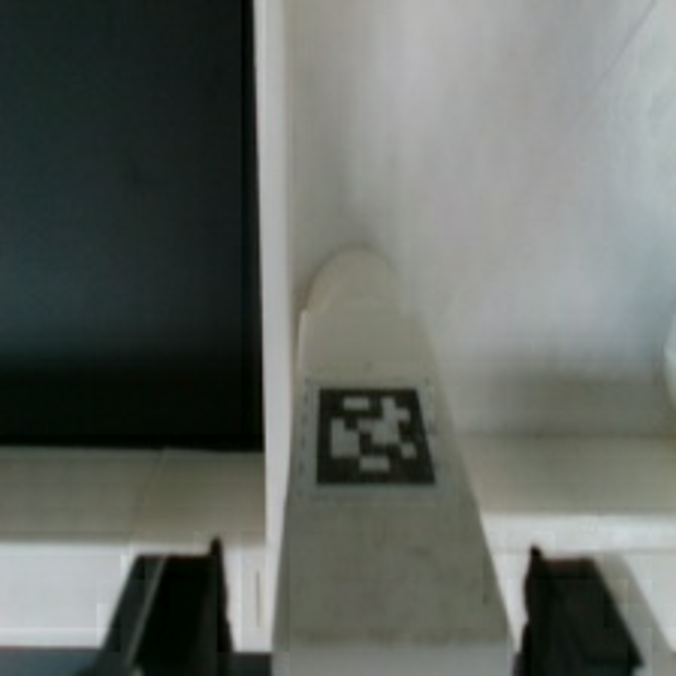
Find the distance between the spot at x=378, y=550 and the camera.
That's 6.9 centimeters.
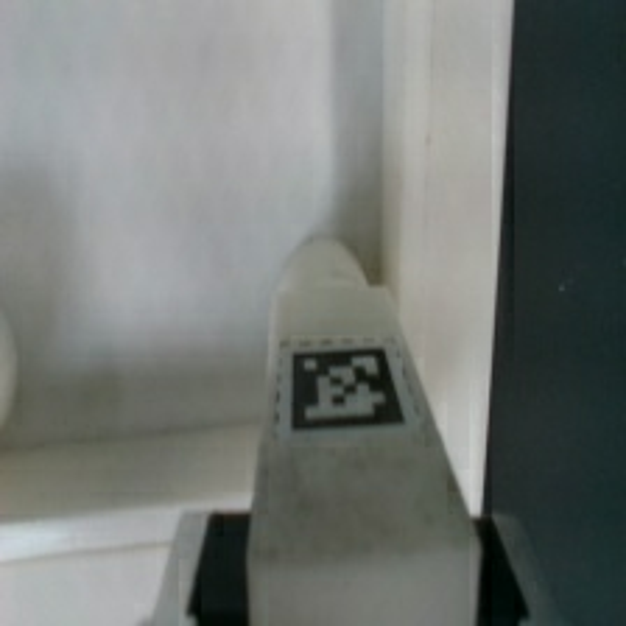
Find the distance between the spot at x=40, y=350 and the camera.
That's 14.0 centimeters.
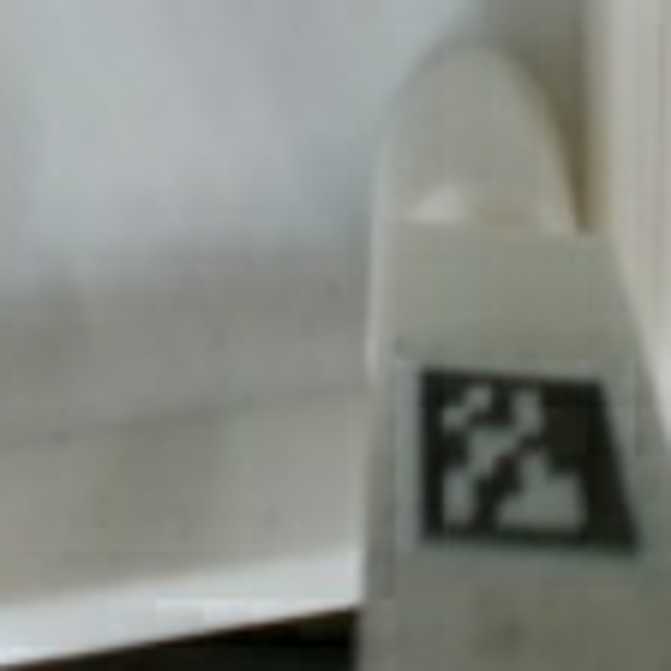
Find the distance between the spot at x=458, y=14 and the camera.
That's 15.1 centimeters.
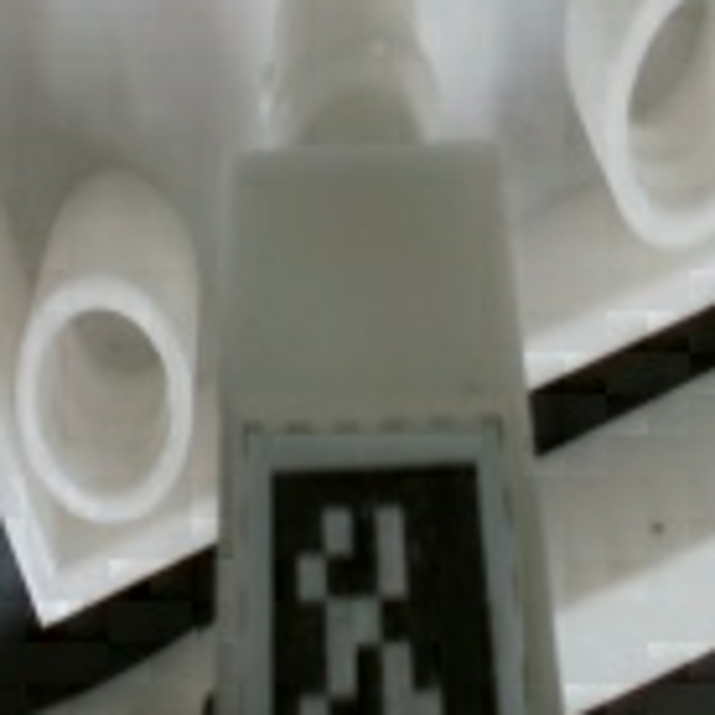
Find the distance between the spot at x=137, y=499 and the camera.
That's 16.6 centimeters.
